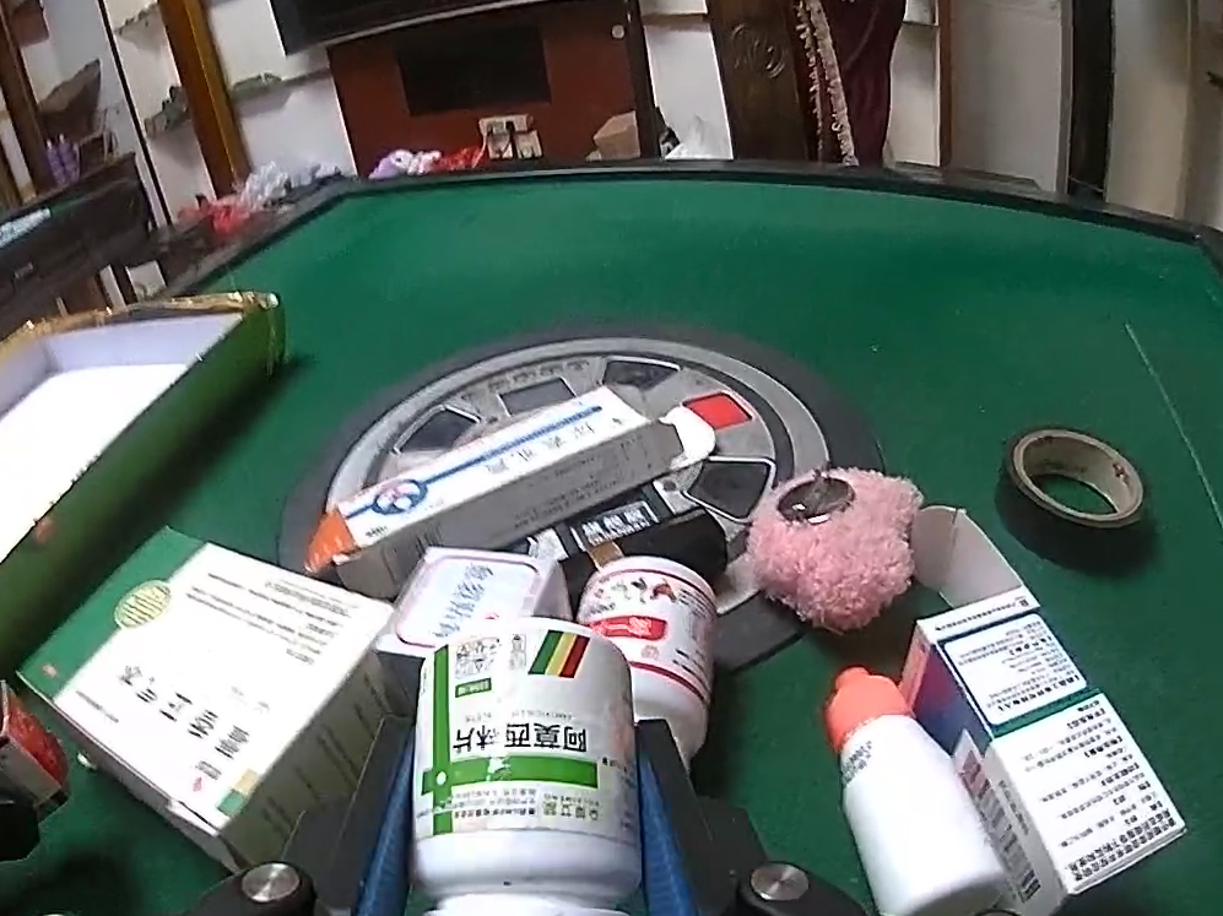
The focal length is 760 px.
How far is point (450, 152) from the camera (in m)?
2.313
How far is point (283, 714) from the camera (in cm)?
16.1
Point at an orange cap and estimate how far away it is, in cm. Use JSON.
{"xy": [864, 694], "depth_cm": 16.5}
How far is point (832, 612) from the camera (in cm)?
18.9
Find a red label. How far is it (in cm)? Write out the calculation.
Location: (639, 628)
Endpoints: (592, 622), (666, 629)
Span in pixels = √((666 − 592)² + (629 − 622)²) = 74 px
Actual span ≈ 1.7 cm
Distance = focal length × actual span / span in pixels = 760 × 1.7 / 74 = 17.5 cm
